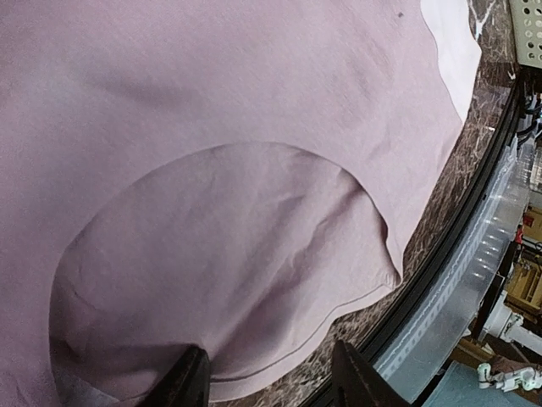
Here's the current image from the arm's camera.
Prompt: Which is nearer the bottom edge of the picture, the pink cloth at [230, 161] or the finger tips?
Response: The finger tips

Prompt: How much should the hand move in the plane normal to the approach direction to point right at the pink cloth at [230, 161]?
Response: Left 0.5 in and up 2.6 in

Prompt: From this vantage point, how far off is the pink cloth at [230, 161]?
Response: 3.1 in

